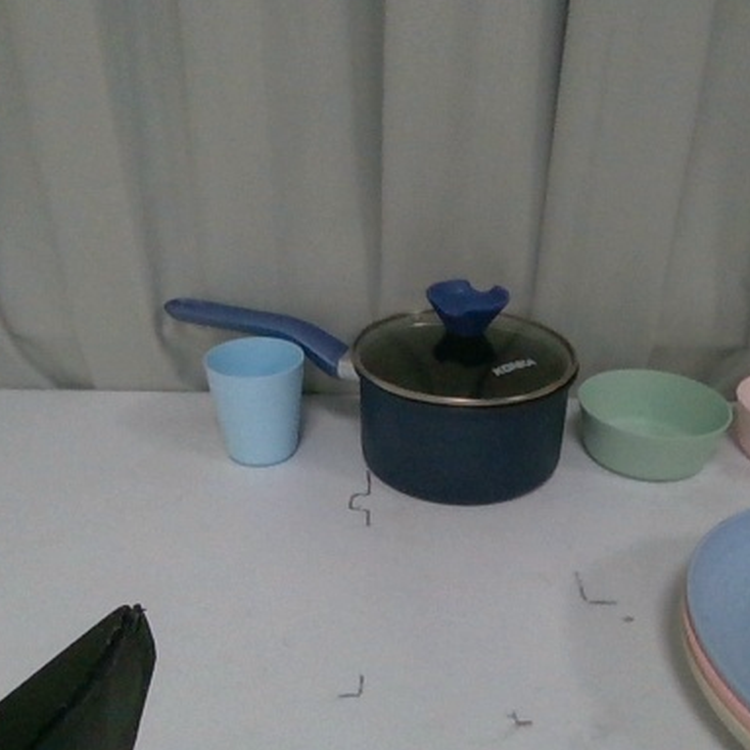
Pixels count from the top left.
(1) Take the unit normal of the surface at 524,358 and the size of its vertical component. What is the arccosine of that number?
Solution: 9 degrees
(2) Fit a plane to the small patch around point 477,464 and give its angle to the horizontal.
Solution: 82 degrees
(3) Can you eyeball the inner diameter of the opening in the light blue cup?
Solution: 6.6 cm
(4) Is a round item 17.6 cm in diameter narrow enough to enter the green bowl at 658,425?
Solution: nope
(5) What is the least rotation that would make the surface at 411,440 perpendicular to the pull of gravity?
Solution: 82 degrees
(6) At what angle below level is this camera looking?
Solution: 25 degrees
